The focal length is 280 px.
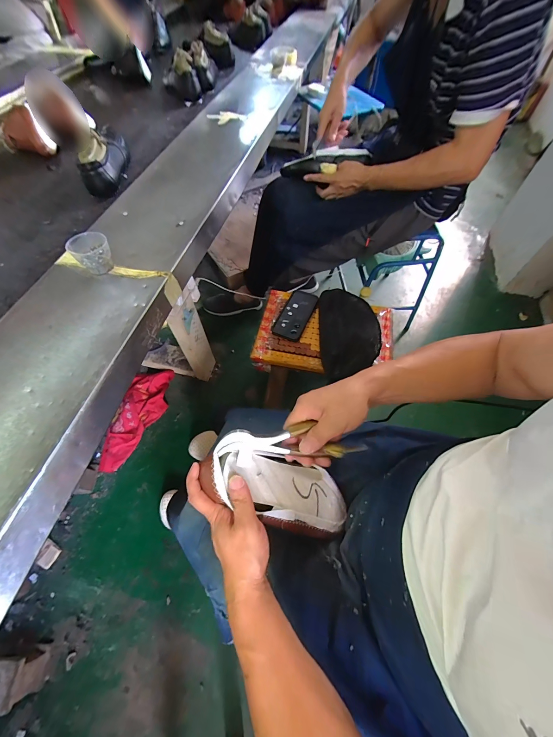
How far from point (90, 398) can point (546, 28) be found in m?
1.035

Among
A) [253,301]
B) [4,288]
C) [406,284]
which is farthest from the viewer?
[406,284]

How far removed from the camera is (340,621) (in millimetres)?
357

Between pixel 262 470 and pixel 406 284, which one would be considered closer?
pixel 262 470

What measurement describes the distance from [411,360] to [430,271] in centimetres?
87.1

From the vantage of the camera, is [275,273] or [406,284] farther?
[406,284]

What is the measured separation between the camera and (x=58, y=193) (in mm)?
698

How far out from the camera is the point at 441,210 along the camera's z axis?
0.865m

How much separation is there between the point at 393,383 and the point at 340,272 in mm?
1212

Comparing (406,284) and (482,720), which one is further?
(406,284)

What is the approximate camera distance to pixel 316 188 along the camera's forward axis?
90.8cm

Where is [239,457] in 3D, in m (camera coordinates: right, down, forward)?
(-0.046, 0.112, 0.348)

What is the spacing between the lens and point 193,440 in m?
1.002

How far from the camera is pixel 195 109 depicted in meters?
0.992

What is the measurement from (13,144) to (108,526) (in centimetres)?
118.9

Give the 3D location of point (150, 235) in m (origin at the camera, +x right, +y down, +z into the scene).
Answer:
(-0.257, -0.271, 0.567)

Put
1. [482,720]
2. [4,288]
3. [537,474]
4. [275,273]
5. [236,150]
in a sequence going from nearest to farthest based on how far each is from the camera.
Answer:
1. [482,720]
2. [537,474]
3. [4,288]
4. [236,150]
5. [275,273]

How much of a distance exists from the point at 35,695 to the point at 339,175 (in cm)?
167.1

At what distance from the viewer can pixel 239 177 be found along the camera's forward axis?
78.1 cm

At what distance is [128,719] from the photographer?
2.326ft

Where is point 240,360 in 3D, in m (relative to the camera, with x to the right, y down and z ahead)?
(-0.165, -0.035, 1.274)

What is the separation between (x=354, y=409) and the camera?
336 millimetres

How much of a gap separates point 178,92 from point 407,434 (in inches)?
53.07
